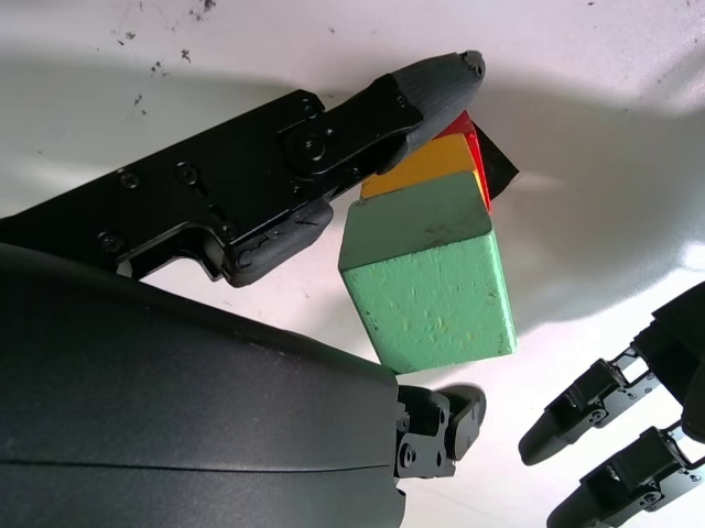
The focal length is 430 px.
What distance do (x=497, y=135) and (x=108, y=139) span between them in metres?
0.23

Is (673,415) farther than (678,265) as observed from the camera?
Yes

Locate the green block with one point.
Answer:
(430, 276)

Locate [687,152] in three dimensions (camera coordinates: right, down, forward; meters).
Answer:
(0.181, -0.063, 0.238)

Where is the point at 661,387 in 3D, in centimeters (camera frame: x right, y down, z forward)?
(23.5, 9.6, 33.5)

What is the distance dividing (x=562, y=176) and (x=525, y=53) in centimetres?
7.3

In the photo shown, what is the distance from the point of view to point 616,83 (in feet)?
0.73

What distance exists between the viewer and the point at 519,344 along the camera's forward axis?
0.32m

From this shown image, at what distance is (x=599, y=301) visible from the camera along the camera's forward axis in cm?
29.7

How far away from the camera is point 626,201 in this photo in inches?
10.12

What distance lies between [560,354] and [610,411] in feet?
0.18

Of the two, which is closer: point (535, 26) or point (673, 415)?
point (535, 26)

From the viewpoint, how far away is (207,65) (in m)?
0.24

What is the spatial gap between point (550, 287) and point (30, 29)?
34.5 cm

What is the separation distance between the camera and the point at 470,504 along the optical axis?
43.9 cm

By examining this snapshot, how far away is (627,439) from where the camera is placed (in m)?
0.37

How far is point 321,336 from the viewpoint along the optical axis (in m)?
0.33

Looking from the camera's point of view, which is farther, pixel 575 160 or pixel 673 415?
pixel 673 415
